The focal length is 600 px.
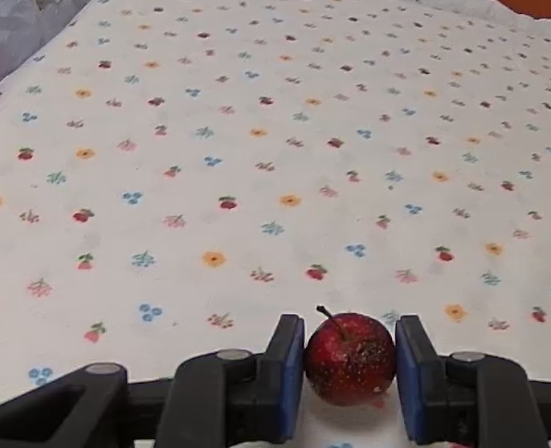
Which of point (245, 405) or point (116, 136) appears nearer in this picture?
point (245, 405)

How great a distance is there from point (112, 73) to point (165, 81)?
0.029 metres

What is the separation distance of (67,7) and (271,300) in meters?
1.501

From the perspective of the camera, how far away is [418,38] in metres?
0.415

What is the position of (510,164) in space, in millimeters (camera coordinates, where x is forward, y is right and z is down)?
(300, 124, -31)

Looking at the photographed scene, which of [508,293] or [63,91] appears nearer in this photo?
[508,293]

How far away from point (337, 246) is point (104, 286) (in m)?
0.089

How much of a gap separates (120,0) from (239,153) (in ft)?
0.594

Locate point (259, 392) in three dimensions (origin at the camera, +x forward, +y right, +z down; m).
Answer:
(0.105, -0.003, 0.030)

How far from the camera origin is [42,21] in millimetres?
1348

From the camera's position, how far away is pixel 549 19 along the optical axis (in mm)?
693

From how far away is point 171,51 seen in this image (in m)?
0.328

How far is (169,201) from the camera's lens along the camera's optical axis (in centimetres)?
23.2

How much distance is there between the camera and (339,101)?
1.044 ft

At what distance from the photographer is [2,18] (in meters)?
1.235

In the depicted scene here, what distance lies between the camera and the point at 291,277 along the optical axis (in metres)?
0.213

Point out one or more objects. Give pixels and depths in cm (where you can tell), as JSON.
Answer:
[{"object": "stem", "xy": [324, 311]}, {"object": "flowered tablecloth", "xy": [279, 150], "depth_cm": 27.1}]
